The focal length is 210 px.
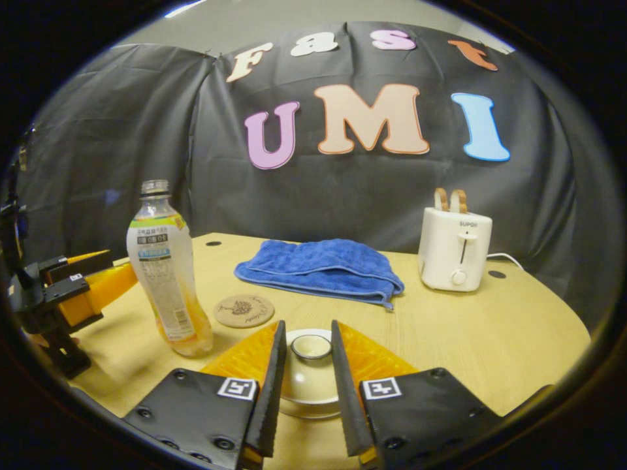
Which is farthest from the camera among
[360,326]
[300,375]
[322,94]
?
[322,94]

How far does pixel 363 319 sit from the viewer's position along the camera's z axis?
282 millimetres

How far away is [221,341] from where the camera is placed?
0.212 metres

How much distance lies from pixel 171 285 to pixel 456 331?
13.95 inches

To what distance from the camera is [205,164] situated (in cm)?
88.1

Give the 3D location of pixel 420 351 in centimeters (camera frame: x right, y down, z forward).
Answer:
(13.3, 16.2, 19.6)

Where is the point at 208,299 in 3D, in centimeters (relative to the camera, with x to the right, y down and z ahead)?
(-18.3, 12.6, 31.7)

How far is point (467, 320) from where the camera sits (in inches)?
9.47

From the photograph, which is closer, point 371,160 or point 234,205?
point 371,160

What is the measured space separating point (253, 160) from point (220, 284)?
61.5 cm

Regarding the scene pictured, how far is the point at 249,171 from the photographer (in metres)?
0.803

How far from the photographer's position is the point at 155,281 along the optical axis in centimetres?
13.4

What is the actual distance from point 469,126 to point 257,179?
82.1 centimetres

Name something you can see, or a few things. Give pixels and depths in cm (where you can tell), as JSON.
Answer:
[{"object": "counter", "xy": [481, 339]}, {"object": "clear plastic water bottle", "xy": [167, 275]}, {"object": "cream-white toaster", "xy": [455, 250], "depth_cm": 32.1}, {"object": "off-white teacup lid", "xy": [311, 365], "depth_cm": 10.6}, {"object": "tan round coaster", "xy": [244, 309], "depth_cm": 28.3}, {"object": "folded deep-blue towel", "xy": [322, 266], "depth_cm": 39.8}]

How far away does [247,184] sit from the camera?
32.39 inches

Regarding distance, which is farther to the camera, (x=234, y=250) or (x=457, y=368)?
(x=234, y=250)

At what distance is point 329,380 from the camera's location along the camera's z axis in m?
0.095

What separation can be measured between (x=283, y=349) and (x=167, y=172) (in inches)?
42.86
